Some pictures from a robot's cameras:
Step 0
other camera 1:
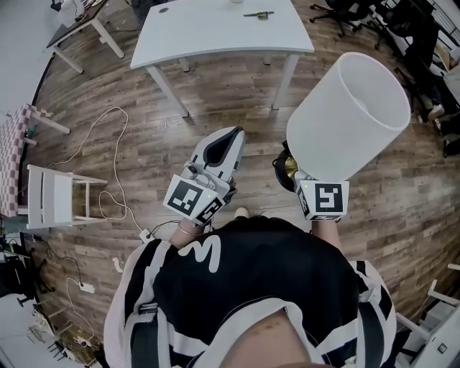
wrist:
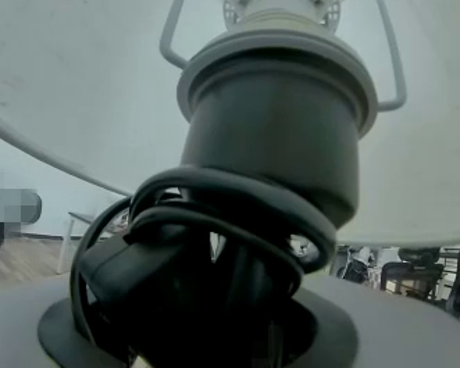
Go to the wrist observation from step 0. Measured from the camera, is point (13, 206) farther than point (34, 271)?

Yes

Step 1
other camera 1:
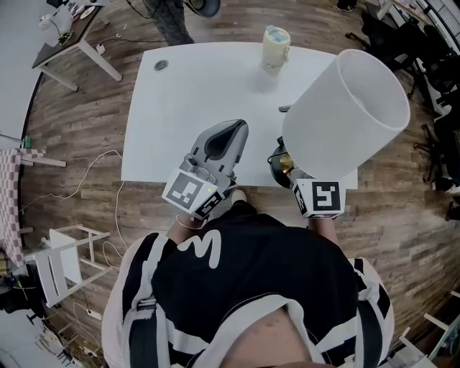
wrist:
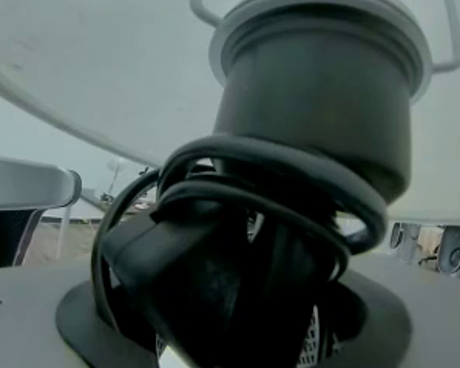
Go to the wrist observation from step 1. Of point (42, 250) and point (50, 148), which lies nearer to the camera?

point (42, 250)

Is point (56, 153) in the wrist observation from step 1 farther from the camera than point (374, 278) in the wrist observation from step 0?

Yes

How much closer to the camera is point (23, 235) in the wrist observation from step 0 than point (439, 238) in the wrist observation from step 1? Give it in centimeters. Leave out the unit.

40

